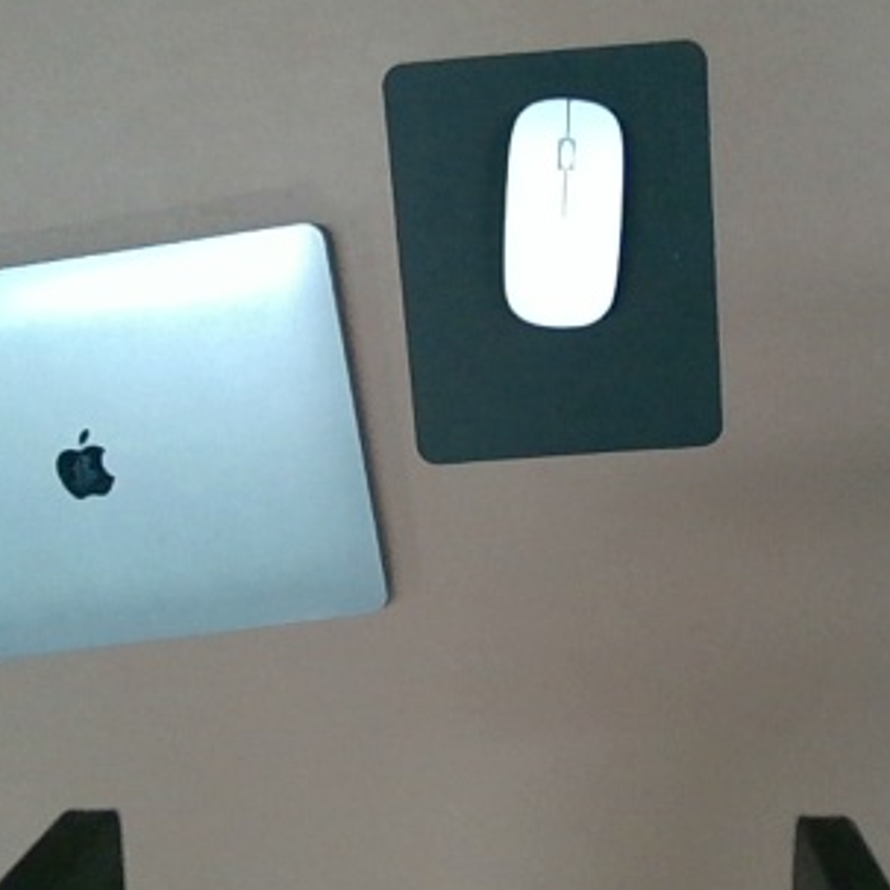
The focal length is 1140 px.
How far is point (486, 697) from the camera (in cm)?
64.8
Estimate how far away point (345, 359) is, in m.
0.600
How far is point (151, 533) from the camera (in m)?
0.622
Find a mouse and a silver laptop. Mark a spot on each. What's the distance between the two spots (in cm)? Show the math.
Mouse: pixel (562, 248), depth ~ 58.0 cm
Silver laptop: pixel (98, 447), depth ~ 61.1 cm
Difference in the image plane ~ 26.9 cm
Depth difference = 61.1 - 58.0 = 3.1 cm
Total distance = sqrt(difference in the image plane**2 + depth difference**2) = sqrt(26.9**2 + 3.1**2) = 27.1 cm
